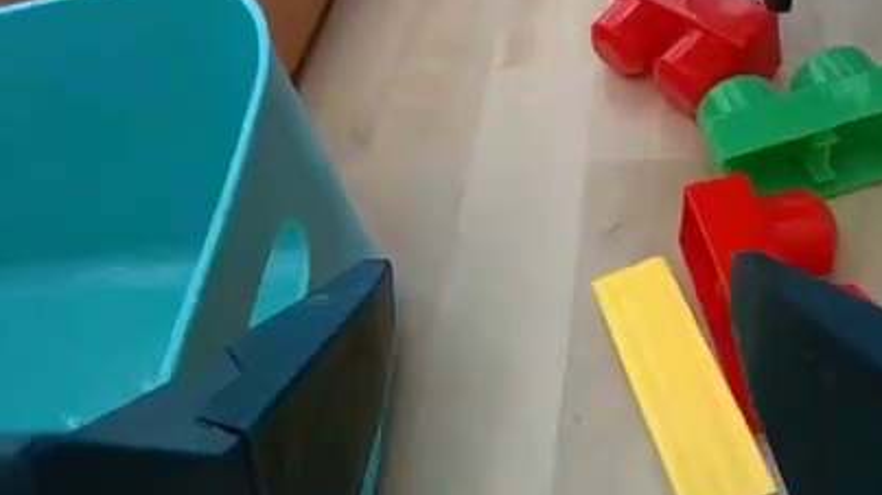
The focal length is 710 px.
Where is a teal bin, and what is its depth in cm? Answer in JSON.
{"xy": [71, 211], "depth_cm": 27.0}
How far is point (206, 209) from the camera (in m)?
0.255
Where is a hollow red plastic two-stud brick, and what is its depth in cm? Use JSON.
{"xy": [683, 29], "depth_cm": 24.8}
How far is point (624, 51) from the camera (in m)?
0.260
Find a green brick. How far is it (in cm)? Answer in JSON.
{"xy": [828, 139], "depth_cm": 20.6}
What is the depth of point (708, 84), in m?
0.239
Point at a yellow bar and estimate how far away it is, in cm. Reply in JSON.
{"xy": [721, 480], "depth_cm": 17.5}
